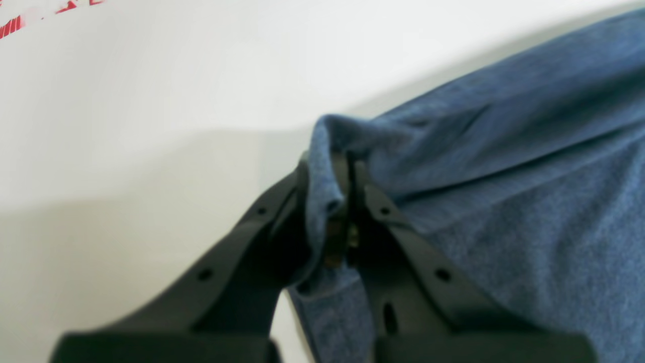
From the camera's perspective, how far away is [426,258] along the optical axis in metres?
0.07

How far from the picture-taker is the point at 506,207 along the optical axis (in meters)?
0.13

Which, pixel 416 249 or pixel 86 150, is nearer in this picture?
pixel 416 249

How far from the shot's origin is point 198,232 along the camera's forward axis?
0.505 ft

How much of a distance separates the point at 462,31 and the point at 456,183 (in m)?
0.08

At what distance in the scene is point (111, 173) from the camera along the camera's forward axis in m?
0.15

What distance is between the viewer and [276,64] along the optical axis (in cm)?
14.5

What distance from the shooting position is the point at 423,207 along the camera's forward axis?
13.7cm

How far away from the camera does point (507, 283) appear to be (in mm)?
136

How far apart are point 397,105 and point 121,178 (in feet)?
0.51

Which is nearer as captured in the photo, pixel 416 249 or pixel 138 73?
pixel 416 249

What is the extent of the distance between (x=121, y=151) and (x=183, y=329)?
0.14 metres

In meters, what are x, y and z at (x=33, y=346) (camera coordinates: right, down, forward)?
(-0.181, 0.100, 0.163)

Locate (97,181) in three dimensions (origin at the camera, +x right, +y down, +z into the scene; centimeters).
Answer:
(-12.9, -0.1, 15.2)

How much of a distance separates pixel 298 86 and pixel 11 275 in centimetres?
20.6

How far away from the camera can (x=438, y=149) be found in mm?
130

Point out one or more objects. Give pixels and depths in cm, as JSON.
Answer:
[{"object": "white table", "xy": [151, 101], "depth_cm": 14.7}, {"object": "t-shirt", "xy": [529, 191], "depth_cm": 13.3}]
